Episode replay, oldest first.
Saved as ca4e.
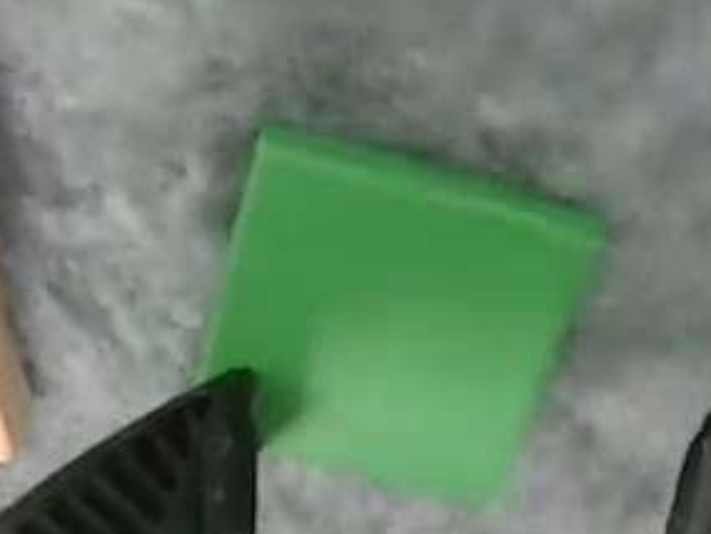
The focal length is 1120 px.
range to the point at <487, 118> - 11.4 cm
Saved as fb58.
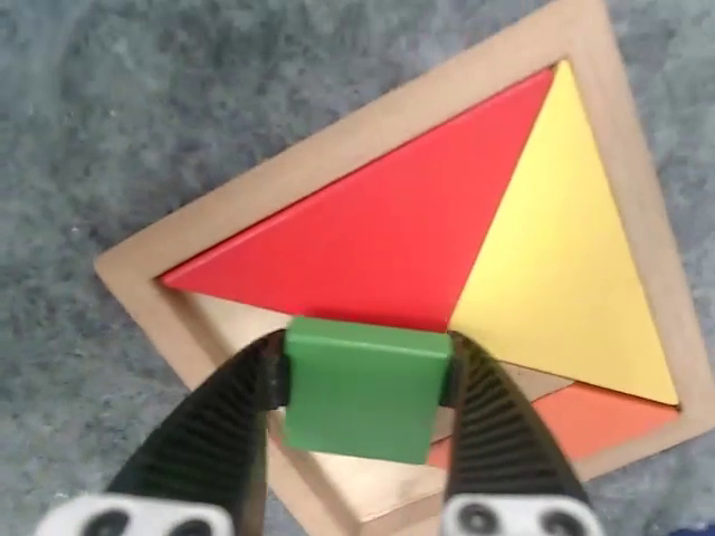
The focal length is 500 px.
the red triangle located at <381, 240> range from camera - 11.5 cm
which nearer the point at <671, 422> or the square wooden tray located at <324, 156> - The square wooden tray located at <324, 156>
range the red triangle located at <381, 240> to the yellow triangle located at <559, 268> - 4.3 cm
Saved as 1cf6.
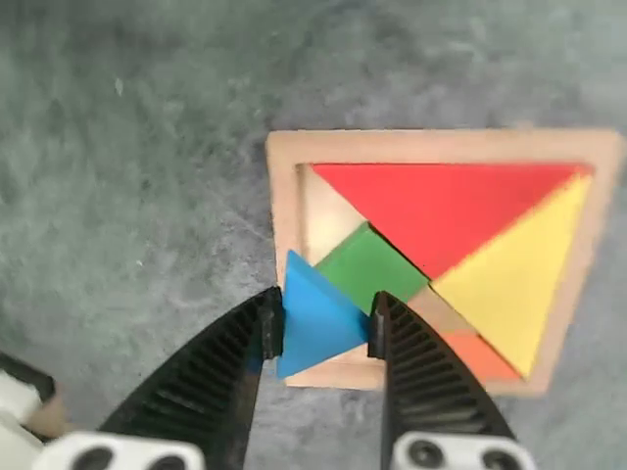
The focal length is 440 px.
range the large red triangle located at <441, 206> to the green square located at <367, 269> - 3.8 cm
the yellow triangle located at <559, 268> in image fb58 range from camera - 12.0 cm
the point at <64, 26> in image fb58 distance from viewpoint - 10.4 cm
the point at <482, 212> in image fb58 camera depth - 11.3 cm
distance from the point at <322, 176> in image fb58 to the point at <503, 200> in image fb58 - 4.0 cm
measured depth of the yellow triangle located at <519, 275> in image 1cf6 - 17.3 cm
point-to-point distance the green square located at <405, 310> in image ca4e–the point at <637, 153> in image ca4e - 2.9 cm
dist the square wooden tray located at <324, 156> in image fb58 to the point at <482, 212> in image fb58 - 3.7 cm
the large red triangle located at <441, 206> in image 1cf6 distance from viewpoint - 16.0 cm
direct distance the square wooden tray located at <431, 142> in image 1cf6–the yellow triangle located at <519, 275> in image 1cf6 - 6.5 cm
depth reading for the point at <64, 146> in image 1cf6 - 16.4 cm
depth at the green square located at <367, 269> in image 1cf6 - 17.4 cm
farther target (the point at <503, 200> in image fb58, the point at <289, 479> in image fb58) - The point at <289, 479> in image fb58
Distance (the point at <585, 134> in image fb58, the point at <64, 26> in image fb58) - 11.1 cm
